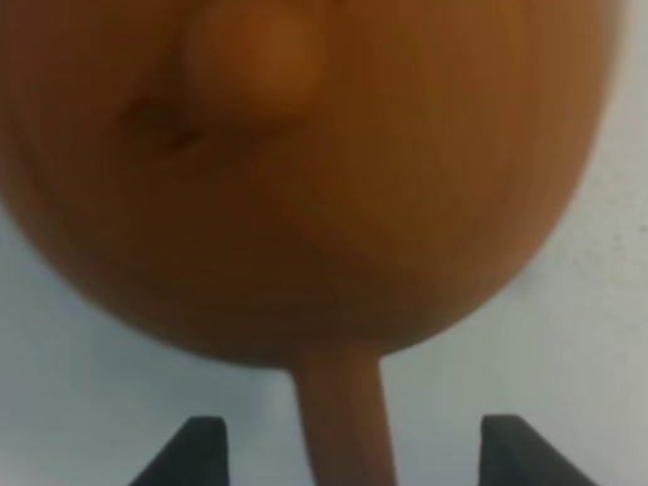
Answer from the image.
For my depth test, please say which of point <33, 299> and point <467, 175> is the farther object.
A: point <467, 175>
B: point <33, 299>
B
Measure the straight-line distance from point <255, 177> to point <334, 103>.
1.2 cm
Any idea how far point <486, 351> is from point <398, 122>?
A: 9.6 cm
B: 14.6 cm
C: 33.8 cm
D: 22.2 cm
A
